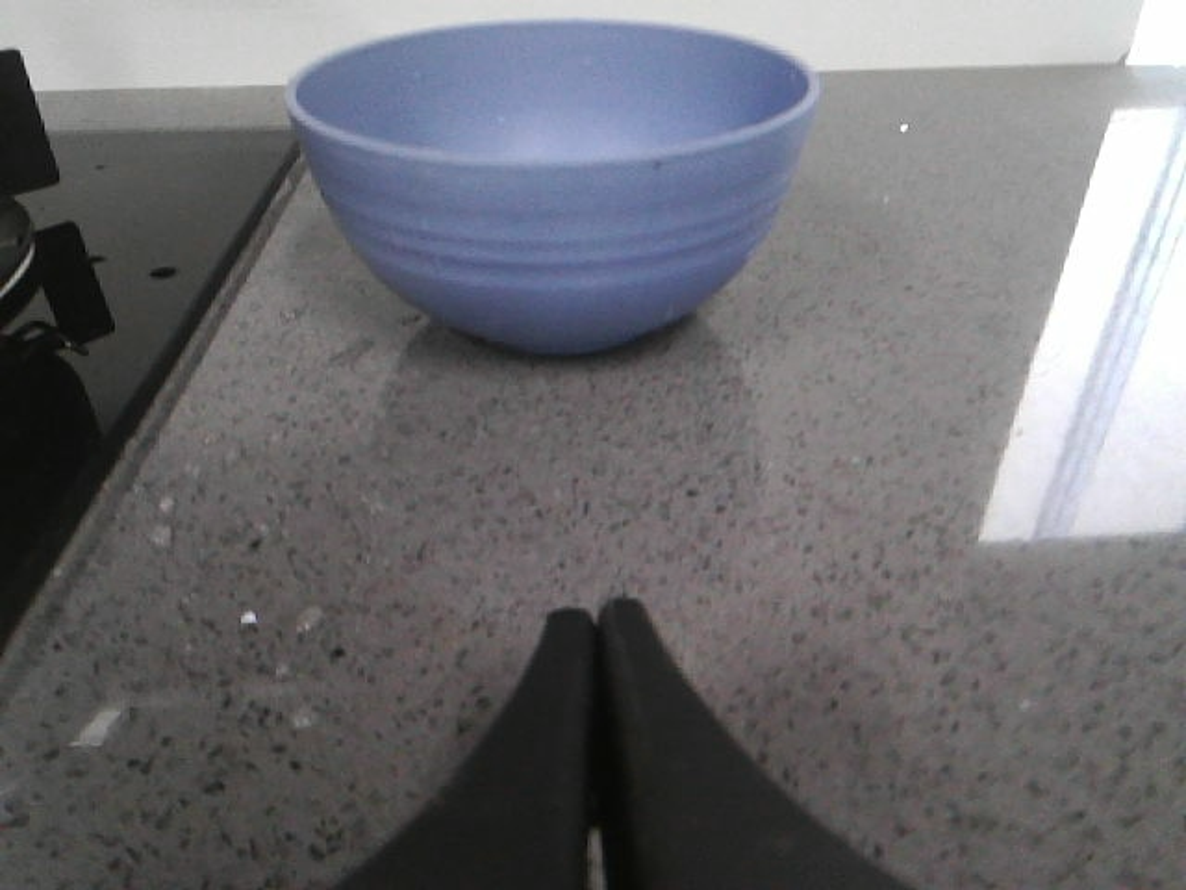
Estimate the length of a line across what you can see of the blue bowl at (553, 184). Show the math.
Actual size ≈ 12.3 cm
Edges: (319, 188), (786, 188)
Size in the image = 786 - 319 = 467 px
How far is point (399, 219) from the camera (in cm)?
22.5
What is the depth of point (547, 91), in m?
0.33
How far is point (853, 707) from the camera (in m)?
0.17
